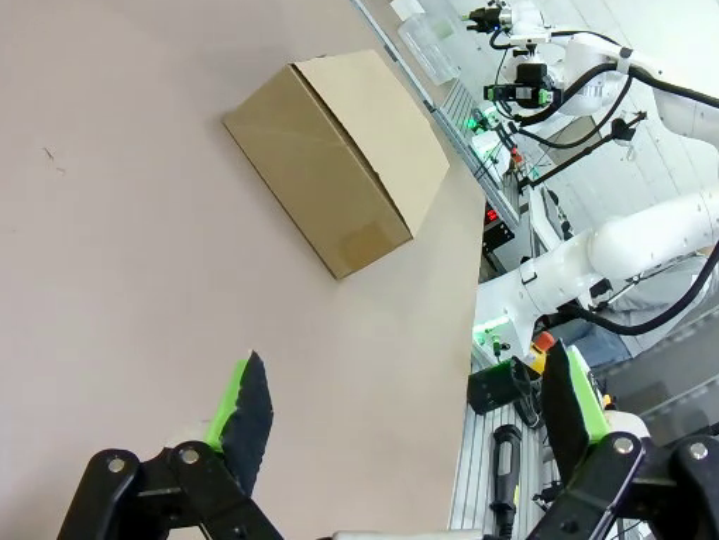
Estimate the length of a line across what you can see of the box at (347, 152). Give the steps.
True span ≈ 17.3 cm
Edges: (286, 67), (410, 238)
Span in pixels = sqrt((410 - 286)^2 + (238 - 67)^2) = 211 px
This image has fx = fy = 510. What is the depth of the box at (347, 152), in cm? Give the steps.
Depth = focal length * true span / span in pixels = 510 * 17.3 / 211 = 41.8 cm
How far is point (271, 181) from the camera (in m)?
0.436
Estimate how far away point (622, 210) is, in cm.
359.9
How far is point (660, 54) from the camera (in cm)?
302.3
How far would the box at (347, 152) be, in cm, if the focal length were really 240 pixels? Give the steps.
Depth = focal length * true span / span in pixels = 240 * 17.3 / 211 = 19.7 cm
